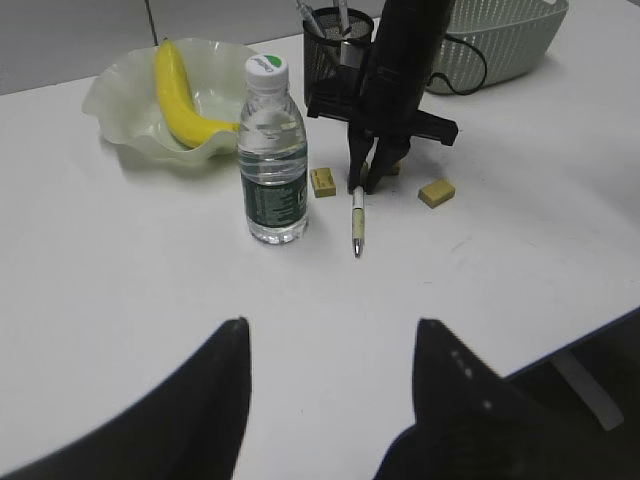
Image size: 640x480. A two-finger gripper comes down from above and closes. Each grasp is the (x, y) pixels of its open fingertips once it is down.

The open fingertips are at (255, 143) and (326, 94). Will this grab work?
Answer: No

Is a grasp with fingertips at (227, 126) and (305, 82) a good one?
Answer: Yes

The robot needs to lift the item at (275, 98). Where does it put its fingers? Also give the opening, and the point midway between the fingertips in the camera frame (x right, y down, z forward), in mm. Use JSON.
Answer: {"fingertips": [[232, 108], [307, 105]], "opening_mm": 55, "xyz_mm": [-37, -86, 364]}

